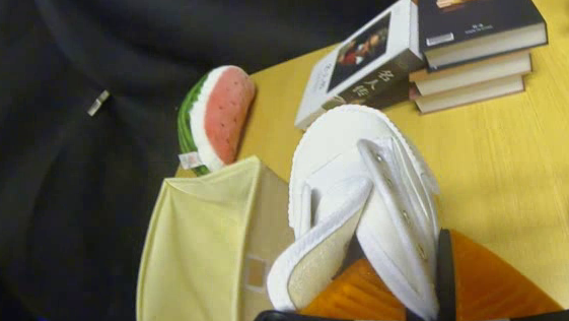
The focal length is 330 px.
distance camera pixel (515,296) approx. 8 cm
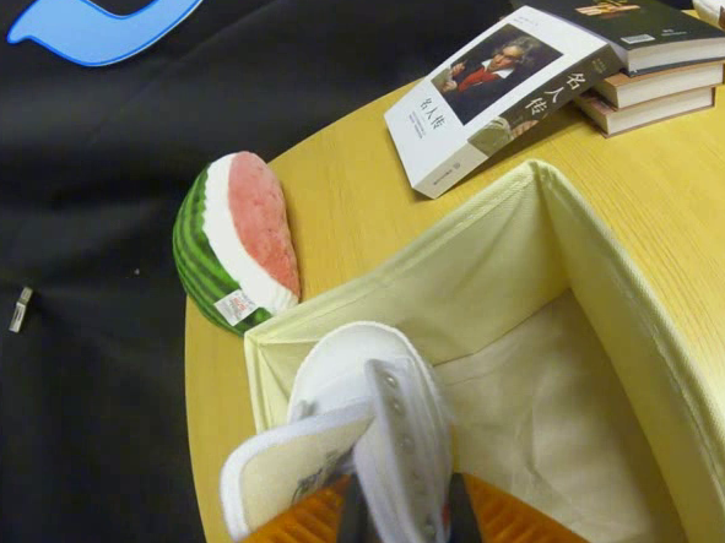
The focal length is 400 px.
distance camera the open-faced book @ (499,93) approx. 35 cm
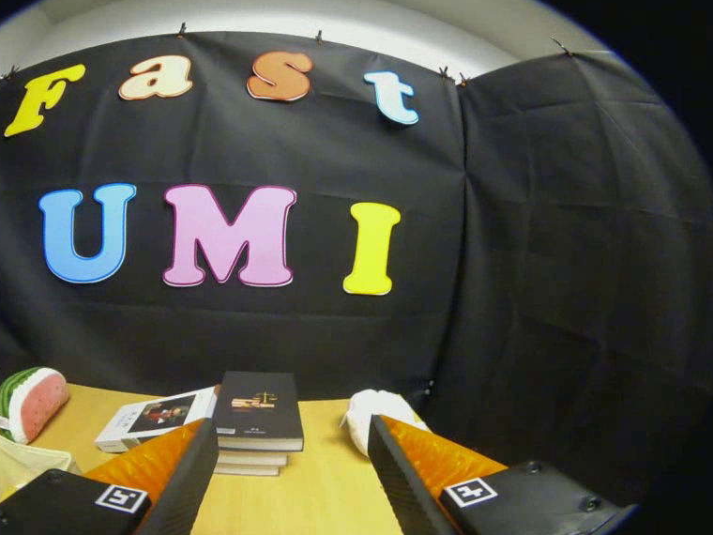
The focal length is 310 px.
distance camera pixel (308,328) approx. 85 cm
